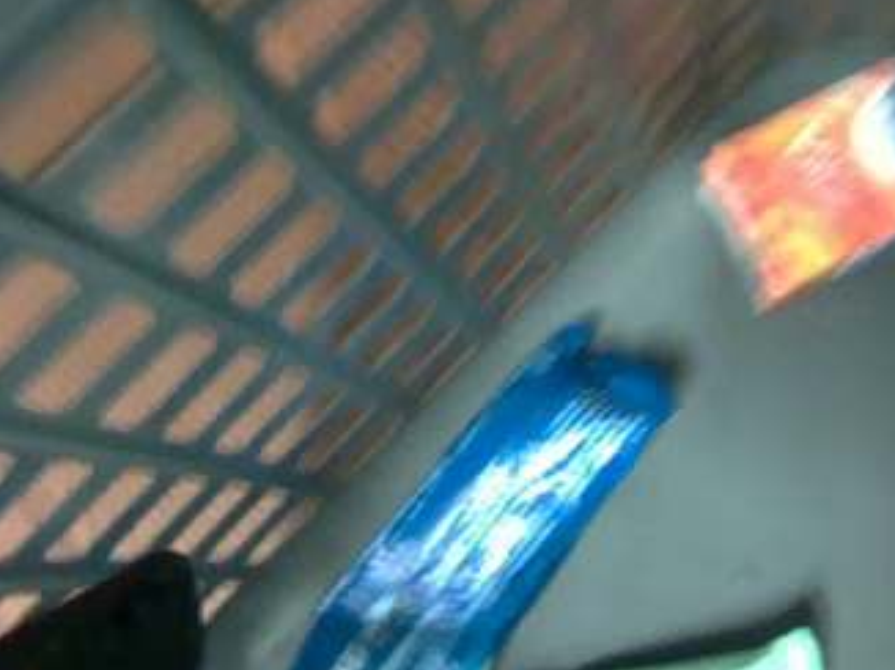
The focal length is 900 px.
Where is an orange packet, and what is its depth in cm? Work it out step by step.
Position in the image: (833, 179)
Endpoints: (802, 103), (874, 251)
Apparent size = sqrt((874 - 802)^2 + (251 - 103)^2) = 165 px
Physical size: about 5.6 cm
Depth = focal length * physical size / apparent size = 900 * 5.6 / 165 = 30.5 cm
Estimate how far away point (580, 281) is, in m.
0.313
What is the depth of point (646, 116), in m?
0.277
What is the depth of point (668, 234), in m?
0.317
